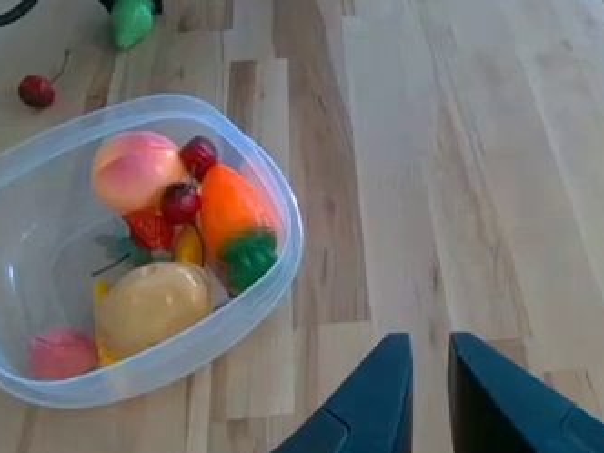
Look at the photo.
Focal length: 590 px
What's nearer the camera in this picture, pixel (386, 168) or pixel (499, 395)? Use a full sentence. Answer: Of pixel (386, 168) and pixel (499, 395), the shallower in depth is pixel (499, 395).
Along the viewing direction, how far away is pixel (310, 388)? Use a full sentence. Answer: The range from the camera to pixel (310, 388) is 12.1 inches.
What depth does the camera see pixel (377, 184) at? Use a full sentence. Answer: The scene depth at pixel (377, 184) is 15.2 inches.
